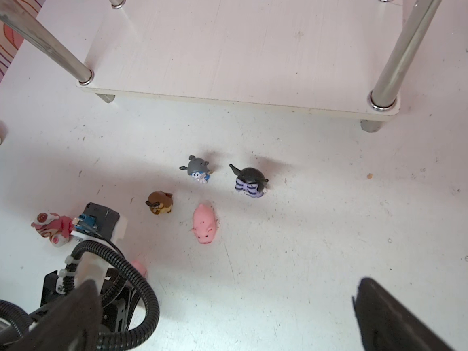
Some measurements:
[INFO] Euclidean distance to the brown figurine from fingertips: 31.2 centimeters
